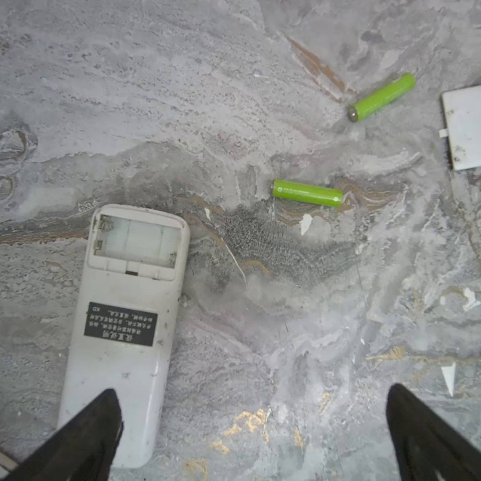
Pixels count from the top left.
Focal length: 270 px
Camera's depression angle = 87°
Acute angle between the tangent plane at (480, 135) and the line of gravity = 85°
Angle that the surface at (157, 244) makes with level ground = 4°
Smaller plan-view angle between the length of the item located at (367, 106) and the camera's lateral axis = 29°
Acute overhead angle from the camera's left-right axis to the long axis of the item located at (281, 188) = 8°
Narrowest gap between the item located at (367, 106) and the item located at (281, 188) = 4.4 cm
